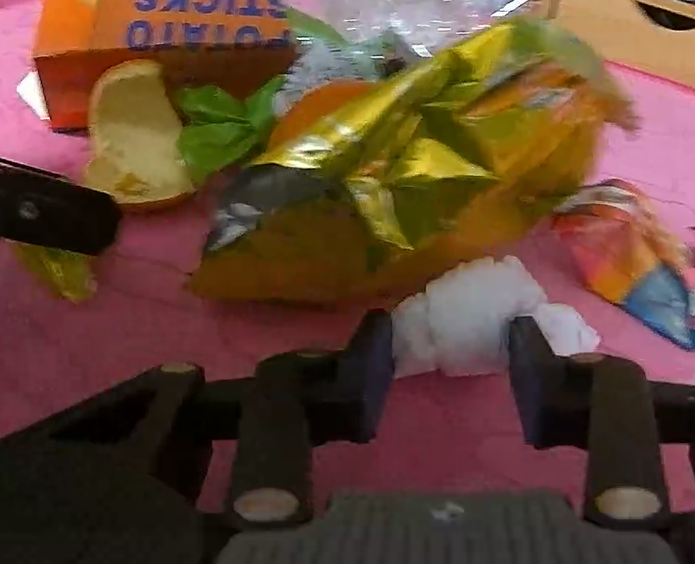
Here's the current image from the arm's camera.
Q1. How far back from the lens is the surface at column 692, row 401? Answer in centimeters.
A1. 8.1 cm.

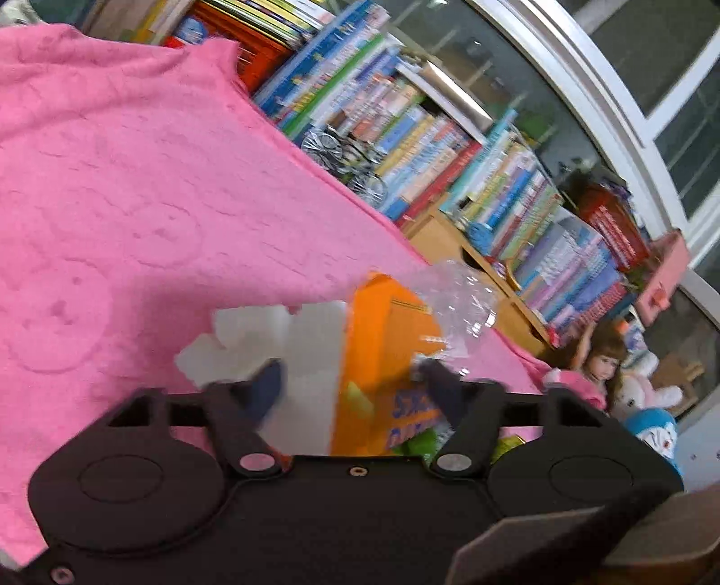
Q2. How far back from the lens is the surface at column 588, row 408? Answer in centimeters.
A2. 7.2 cm.

